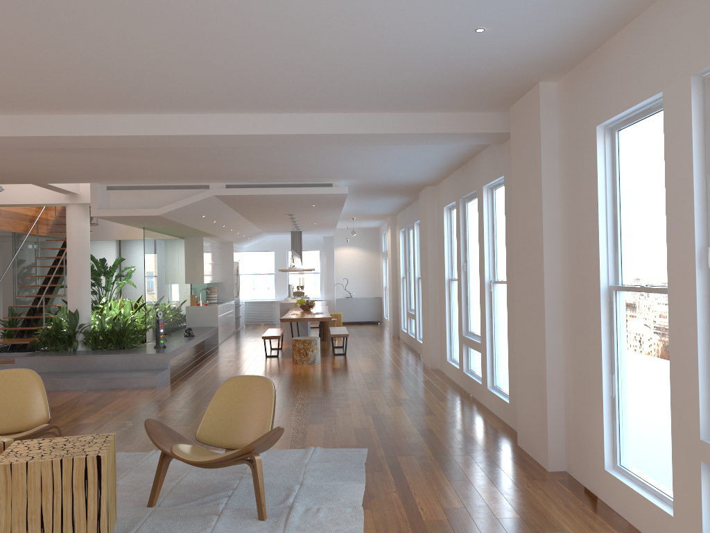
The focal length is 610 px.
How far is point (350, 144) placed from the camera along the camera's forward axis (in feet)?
18.4

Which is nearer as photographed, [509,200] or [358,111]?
[358,111]

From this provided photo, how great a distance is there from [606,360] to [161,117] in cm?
386

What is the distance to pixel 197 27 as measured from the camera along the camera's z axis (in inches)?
131

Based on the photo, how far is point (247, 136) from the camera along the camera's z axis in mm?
5210

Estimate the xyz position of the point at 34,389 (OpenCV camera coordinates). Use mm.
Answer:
(-2552, 979, 4893)

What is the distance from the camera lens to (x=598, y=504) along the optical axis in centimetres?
377

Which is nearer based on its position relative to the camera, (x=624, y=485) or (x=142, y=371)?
(x=624, y=485)

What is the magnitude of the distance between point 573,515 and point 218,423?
2336 mm

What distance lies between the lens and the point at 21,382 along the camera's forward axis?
4.90 metres

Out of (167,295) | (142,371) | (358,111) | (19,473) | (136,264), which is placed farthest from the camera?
(136,264)

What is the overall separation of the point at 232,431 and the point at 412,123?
288 cm

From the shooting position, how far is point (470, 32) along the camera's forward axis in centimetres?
348

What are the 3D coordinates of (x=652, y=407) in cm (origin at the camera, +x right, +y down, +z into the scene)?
(164, 78, 339)

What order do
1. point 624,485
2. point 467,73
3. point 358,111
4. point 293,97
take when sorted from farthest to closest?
point 358,111
point 293,97
point 467,73
point 624,485

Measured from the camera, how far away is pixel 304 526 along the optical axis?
11.6 ft

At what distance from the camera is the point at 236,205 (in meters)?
9.54

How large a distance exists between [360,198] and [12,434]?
22.4 feet

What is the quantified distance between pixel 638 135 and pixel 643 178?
0.84 feet

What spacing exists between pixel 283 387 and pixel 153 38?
5244 mm

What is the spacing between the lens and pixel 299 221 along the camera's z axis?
12.6 meters

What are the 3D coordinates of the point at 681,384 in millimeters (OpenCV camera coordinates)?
(1577, 570, 2967)

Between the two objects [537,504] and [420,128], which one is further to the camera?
[420,128]
